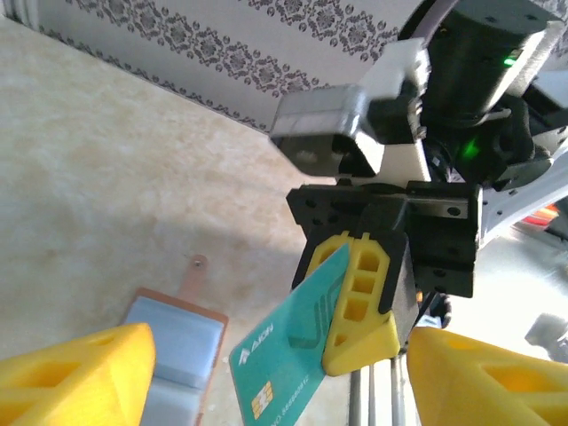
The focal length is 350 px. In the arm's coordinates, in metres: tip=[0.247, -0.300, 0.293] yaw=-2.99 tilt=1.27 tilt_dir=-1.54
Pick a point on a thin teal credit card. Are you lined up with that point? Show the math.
Thin teal credit card: at (277, 368)
Going straight down, the gripper lands at: (252, 376)
Gap right in the image ≈ 0.011 m
Gap up in the image ≈ 0.007 m
Image right, in the arm's axes = (cos(yaw), sin(yaw)) = (cos(-2.99), sin(-2.99)) = (-0.989, -0.151)
Image up, in the arm's axes = (-sin(yaw), cos(yaw)) = (0.151, -0.989)
Move = gap right * image right + gap up * image up = 0.011 * (-0.989, -0.151) + 0.007 * (0.151, -0.989) = (-0.010, -0.009) m
Goal = tip + move = (0.247, -0.300) + (-0.010, -0.009) = (0.237, -0.309) m
Length of the move = sqrt((-0.010)^2 + (-0.009)^2) = 0.013 m
Lined up (within 0.02 m)? 0.013 < 0.02, so yes
